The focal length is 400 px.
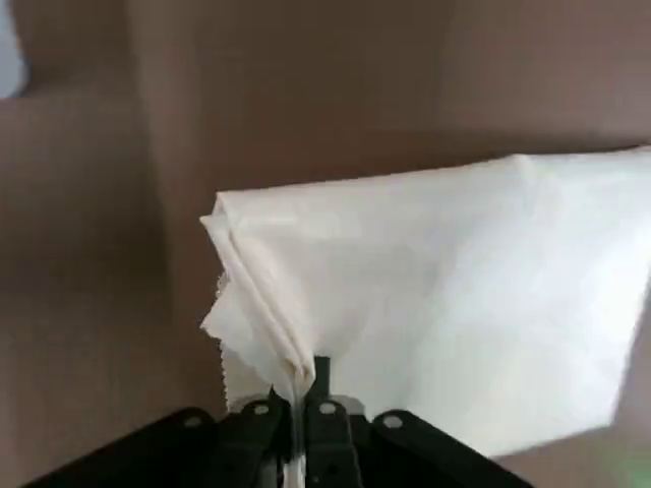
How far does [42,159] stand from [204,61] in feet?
0.26

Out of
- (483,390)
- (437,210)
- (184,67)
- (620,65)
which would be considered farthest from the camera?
(620,65)

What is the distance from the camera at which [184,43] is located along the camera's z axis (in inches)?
6.58

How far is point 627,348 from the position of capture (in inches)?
10.40

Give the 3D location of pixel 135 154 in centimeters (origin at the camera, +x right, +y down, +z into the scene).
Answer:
(-8.5, -4.2, 17.3)

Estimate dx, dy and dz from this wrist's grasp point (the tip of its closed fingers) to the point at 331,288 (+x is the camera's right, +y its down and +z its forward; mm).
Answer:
(10, -32, 35)

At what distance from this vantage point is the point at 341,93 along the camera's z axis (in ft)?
0.65

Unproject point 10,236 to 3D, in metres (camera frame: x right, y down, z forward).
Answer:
(-0.135, -0.006, 0.166)

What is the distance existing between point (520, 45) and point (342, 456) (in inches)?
9.54

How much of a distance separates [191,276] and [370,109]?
0.414 ft

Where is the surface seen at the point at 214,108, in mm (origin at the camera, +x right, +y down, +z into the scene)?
(-52, -65, 180)

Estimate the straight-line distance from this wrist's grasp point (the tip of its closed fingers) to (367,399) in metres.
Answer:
0.07

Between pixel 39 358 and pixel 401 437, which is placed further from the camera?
pixel 39 358

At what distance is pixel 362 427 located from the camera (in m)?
0.11

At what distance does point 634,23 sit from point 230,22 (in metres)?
0.25

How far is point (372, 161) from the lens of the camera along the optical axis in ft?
0.71

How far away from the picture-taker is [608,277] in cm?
23.9

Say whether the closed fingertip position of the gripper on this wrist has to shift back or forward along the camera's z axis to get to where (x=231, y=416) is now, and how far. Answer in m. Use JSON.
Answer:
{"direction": "back", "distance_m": 0.049}

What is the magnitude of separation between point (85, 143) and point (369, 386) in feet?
0.58

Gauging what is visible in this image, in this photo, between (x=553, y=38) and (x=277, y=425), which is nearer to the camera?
(x=277, y=425)

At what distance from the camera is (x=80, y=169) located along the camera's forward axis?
167 mm

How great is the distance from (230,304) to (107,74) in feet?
0.35

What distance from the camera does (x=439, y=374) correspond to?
21.6 cm

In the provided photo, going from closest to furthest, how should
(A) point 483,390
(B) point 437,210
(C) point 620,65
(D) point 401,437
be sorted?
(D) point 401,437 < (B) point 437,210 < (A) point 483,390 < (C) point 620,65

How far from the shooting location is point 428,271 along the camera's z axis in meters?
0.20

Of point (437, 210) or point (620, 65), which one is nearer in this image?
point (437, 210)

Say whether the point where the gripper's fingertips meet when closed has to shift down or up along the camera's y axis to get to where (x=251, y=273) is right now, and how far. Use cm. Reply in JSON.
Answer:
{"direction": "up", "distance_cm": 4.1}
